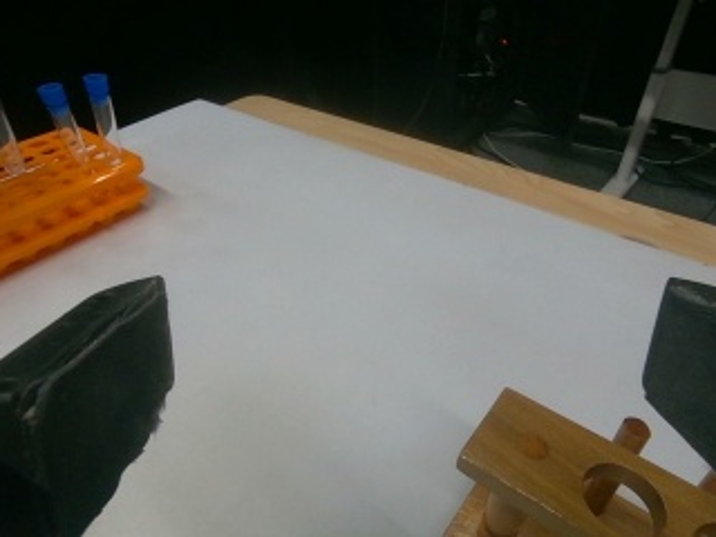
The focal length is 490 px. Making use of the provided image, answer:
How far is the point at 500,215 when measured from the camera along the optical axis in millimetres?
416

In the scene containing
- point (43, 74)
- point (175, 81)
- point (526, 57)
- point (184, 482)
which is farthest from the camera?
point (526, 57)

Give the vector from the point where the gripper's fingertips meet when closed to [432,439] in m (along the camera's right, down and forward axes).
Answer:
(0.031, 0.083, 0.142)

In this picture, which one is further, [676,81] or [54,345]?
[676,81]

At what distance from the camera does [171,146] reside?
0.539 metres

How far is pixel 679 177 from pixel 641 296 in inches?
65.29

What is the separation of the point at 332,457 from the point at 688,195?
175.8cm

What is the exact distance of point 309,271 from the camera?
364 mm

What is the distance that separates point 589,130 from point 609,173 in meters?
0.361

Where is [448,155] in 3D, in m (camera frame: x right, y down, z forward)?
(0.102, -0.127, 0.548)

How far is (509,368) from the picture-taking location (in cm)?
28.9

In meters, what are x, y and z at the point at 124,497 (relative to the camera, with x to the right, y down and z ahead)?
(-0.113, 0.111, 0.233)

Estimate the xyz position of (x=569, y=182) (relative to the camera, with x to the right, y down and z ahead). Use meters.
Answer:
(0.737, -0.300, 1.690)

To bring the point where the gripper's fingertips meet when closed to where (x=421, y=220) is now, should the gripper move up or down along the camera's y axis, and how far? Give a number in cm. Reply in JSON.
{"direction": "up", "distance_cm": 4.7}

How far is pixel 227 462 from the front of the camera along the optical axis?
0.810 ft

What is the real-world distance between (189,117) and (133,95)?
782 mm

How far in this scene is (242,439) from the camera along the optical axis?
256 millimetres

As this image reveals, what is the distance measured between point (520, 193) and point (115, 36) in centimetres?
111.2

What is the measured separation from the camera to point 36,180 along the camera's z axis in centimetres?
38.6

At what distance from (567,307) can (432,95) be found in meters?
1.350

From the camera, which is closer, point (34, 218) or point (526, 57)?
point (34, 218)

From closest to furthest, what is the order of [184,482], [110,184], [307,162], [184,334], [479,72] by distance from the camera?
[184,482] < [184,334] < [110,184] < [307,162] < [479,72]

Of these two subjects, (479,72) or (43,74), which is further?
(479,72)

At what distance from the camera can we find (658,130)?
1.901 metres

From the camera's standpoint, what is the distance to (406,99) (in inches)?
61.64

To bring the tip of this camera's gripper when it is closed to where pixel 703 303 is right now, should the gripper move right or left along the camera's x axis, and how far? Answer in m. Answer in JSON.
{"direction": "right", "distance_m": 0.044}

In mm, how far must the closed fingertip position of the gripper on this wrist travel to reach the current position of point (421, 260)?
261
